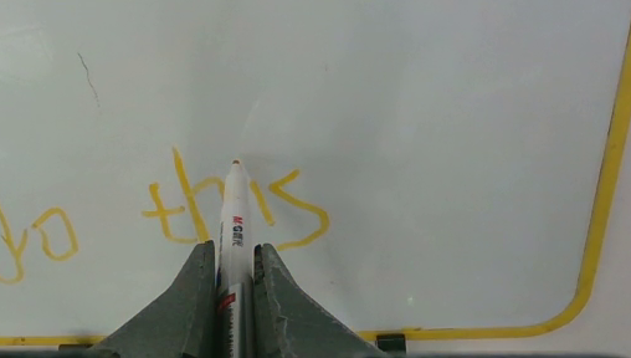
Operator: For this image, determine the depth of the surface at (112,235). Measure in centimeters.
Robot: 24.0 centimeters
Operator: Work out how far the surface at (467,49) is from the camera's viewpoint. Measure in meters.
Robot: 0.200 meters
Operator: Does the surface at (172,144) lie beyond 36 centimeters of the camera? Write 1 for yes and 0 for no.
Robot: 0
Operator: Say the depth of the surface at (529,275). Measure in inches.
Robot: 9.7 inches
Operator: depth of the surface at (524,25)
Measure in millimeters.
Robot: 197 millimeters
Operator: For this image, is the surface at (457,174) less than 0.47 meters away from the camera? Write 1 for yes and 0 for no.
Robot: 1
